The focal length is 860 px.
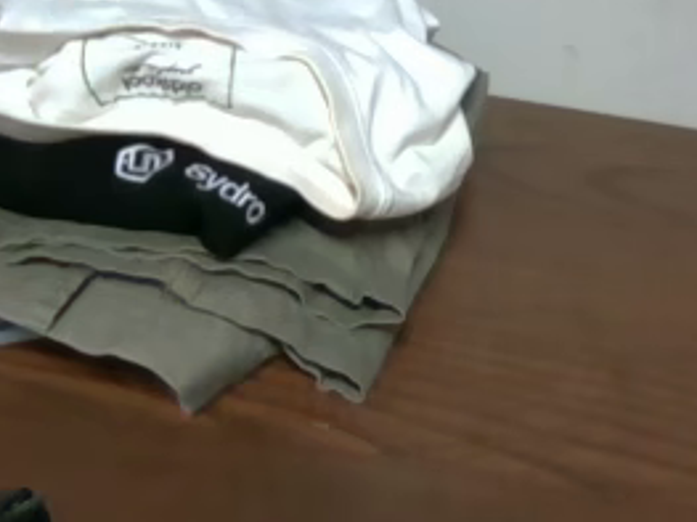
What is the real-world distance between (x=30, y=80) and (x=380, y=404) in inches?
7.53

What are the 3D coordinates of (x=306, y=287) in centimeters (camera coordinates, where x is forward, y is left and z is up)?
(35.1, 1.6, -1.0)

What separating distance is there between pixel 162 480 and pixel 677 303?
0.831 feet

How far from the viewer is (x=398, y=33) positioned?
0.405 metres

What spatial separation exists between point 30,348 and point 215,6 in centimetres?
16.1

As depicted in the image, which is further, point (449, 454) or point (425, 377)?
point (425, 377)

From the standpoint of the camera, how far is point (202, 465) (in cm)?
31.4

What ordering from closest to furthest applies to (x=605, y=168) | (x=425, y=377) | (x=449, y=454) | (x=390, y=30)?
(x=449, y=454) → (x=425, y=377) → (x=390, y=30) → (x=605, y=168)

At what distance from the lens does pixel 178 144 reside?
346mm

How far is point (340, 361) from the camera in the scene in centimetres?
34.5

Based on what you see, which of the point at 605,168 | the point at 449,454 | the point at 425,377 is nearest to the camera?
the point at 449,454

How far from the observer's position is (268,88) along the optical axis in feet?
1.146

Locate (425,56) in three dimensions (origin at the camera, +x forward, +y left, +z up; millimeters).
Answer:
(400, -37, 96)

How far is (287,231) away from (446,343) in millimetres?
85

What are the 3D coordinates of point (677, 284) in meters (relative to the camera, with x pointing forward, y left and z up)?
(0.424, -0.169, -0.012)

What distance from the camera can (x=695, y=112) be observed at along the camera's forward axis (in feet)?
1.892

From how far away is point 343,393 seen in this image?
344mm

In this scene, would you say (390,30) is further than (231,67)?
Yes

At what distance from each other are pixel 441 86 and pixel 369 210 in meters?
0.077

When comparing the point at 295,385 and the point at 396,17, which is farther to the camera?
the point at 396,17

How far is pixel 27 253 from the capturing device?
34.4cm

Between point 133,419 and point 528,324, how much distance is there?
174mm

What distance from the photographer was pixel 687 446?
13.04 inches
